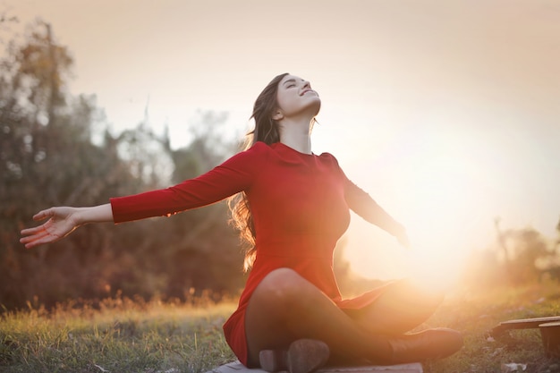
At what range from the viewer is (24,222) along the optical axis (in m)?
17.7

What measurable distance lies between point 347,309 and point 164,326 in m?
3.54

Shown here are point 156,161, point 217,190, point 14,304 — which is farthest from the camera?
point 156,161

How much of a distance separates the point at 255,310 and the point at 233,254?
21270 mm

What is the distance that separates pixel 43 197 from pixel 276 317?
17470 mm

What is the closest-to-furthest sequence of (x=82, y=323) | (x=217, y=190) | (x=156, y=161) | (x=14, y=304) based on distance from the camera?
(x=217, y=190)
(x=82, y=323)
(x=14, y=304)
(x=156, y=161)

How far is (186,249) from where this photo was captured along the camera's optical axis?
2350 cm

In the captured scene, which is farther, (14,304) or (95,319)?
(14,304)

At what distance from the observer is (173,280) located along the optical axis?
22938 mm

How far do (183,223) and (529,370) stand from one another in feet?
69.4

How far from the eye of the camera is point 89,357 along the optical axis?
13.5 feet

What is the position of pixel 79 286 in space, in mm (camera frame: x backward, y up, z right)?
(-19172, -3600, -7215)

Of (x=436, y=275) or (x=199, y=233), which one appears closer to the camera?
(x=436, y=275)

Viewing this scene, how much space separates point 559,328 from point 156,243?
20642mm

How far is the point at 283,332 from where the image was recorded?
3.00 meters

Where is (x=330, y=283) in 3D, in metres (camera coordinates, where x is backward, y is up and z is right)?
(-3.46, -0.63, 0.33)

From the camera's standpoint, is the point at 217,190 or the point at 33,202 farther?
the point at 33,202

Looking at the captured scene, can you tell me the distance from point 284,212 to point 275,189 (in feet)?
0.53

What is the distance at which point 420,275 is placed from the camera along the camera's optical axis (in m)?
3.46

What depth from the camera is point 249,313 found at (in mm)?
3033

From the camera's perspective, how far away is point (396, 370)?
9.72 ft

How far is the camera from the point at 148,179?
21.6 meters

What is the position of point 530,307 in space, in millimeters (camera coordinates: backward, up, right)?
(-5242, -1186, 2456)
